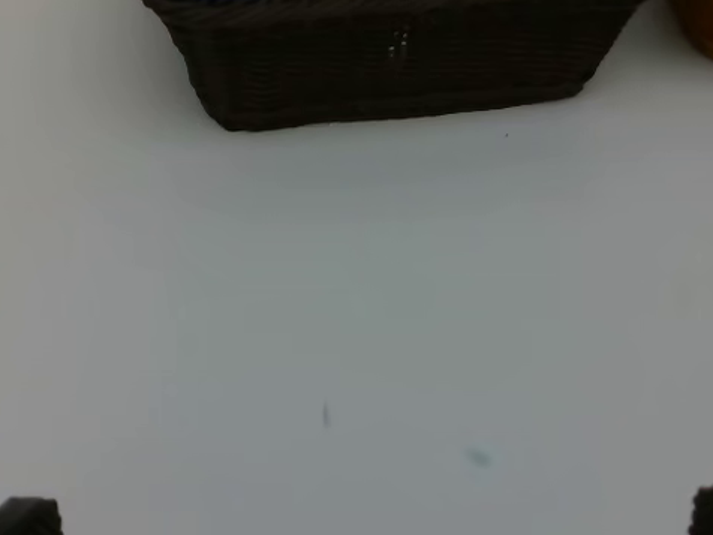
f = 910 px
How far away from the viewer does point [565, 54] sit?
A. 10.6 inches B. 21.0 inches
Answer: B.
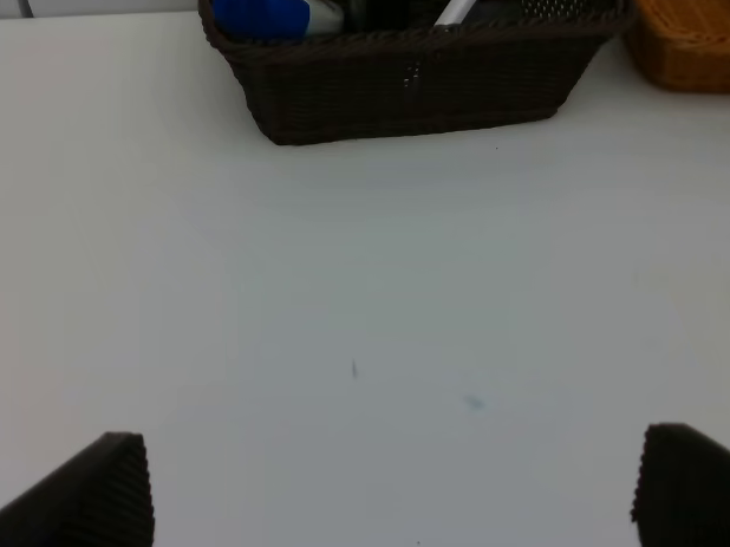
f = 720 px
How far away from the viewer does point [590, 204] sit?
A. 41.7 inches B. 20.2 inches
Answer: B.
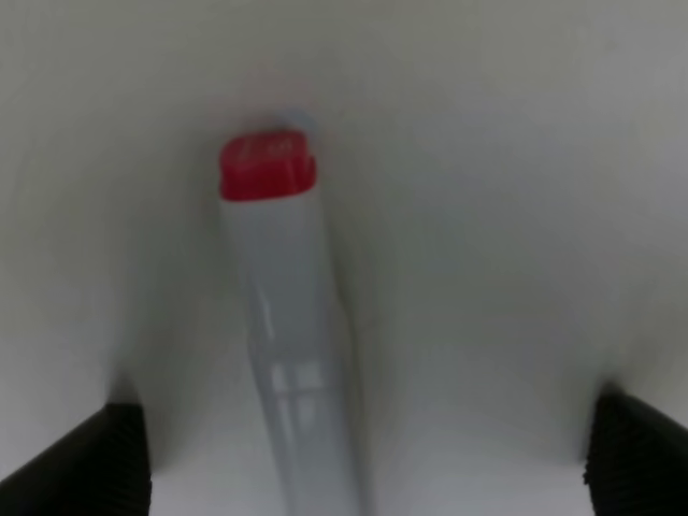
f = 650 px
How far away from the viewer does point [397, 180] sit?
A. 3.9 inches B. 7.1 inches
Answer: A.
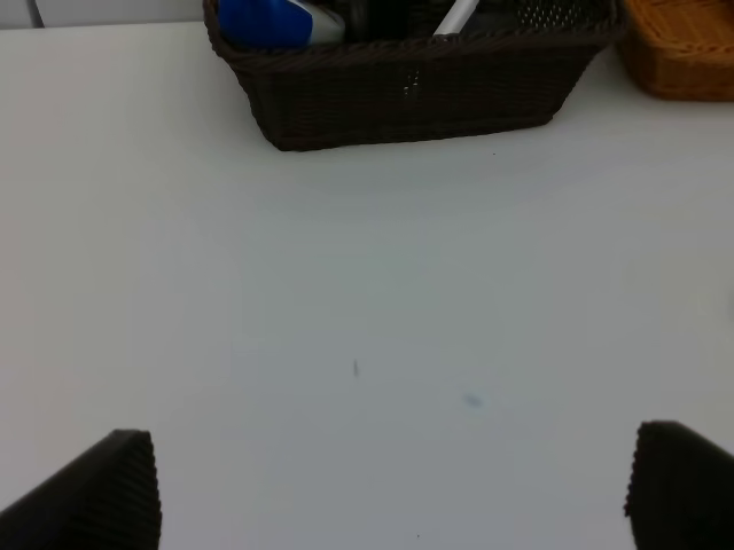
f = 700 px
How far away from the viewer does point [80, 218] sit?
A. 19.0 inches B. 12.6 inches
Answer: A.
